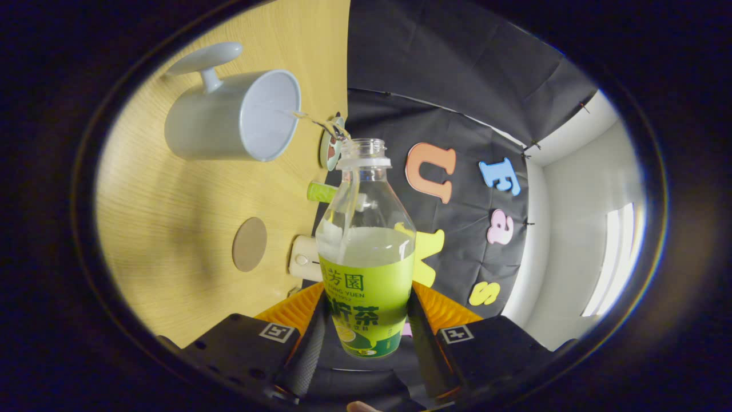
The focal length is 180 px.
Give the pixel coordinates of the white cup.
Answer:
(229,117)

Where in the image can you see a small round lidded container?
[329, 150]

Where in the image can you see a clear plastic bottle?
(366, 245)

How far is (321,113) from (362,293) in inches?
21.88

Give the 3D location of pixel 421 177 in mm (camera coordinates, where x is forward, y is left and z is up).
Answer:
(833, -234, 176)

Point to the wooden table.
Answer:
[172,229]

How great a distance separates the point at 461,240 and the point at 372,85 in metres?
1.039

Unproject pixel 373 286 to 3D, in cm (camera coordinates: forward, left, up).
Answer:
(9.4, -0.1, -4.8)

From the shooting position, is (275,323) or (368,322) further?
(368,322)

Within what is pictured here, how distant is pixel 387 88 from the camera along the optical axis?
0.754 m

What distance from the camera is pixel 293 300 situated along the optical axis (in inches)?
3.98

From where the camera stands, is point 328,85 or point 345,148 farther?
point 328,85

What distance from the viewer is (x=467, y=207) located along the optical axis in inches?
34.88

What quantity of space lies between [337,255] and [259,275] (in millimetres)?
362

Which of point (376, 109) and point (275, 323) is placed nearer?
point (275, 323)

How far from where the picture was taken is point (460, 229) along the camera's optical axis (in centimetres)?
87.2

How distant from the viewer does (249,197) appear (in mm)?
261

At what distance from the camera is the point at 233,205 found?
8.47 inches

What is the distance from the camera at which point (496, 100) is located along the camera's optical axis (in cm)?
67.7

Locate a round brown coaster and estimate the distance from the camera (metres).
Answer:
[249,244], 0.281 metres

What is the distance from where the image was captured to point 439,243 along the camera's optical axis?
2.786 feet

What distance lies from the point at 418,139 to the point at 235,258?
2.939 feet
